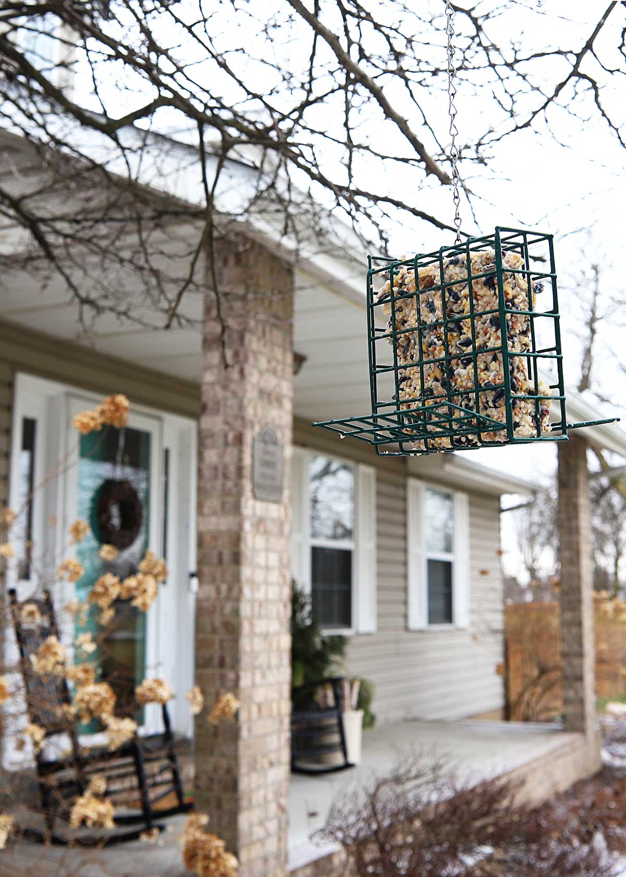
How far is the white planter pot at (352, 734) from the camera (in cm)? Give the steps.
Endpoints: (353, 710), (353, 765)
Actual size ≈ 38.4 cm
Size in pixels = 765 - 710 = 55 px
Focal length ≈ 930 px
Depth = focal length · actual size / size in pixels = 930 · 38.4 / 55 = 649.3 cm
